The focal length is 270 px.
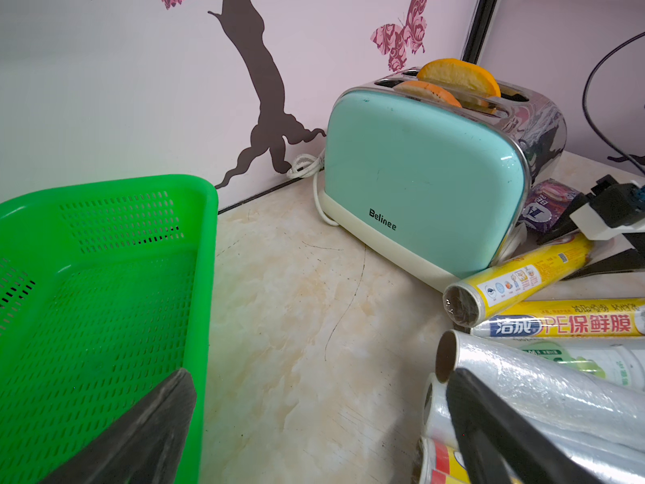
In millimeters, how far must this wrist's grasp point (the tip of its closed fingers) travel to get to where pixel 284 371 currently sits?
198

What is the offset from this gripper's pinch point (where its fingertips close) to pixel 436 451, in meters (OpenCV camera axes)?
(0.087, 0.099, 0.112)

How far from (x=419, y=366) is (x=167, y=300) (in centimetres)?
29.2

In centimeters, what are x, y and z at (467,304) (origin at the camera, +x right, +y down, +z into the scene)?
(14.6, 5.9, 27.9)

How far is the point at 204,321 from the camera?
0.681 feet

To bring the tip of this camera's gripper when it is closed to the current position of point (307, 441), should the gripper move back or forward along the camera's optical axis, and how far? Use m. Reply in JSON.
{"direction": "forward", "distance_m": 0.140}

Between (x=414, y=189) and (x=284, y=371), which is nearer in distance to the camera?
(x=284, y=371)

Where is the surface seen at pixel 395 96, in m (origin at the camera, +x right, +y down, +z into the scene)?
(0.080, -0.149, 0.292)

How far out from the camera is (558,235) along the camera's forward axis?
1.170 ft

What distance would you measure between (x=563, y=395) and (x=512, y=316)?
3.01 inches

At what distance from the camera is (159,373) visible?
26.7 cm

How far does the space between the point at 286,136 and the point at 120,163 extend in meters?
0.273

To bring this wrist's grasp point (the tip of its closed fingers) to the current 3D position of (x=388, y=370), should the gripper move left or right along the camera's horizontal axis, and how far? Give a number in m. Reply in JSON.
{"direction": "right", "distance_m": 0.069}

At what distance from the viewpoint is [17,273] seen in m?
0.301

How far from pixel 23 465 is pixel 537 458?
34.8 centimetres

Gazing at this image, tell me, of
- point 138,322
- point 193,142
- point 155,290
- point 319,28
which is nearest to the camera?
point 138,322

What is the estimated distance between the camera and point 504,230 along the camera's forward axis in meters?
0.264

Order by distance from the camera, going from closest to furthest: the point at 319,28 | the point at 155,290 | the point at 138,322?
the point at 138,322 → the point at 155,290 → the point at 319,28

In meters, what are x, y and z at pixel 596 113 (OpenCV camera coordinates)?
(0.619, -0.272, 0.615)

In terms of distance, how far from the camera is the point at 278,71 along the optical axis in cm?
44.2

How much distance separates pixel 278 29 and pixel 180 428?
48.6 centimetres

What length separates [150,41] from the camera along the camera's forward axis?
1.049 ft

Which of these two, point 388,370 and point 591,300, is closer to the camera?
point 388,370

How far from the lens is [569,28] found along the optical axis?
1.943 feet

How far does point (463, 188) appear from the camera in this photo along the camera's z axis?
26.5 cm

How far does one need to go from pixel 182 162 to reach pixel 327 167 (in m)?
0.228
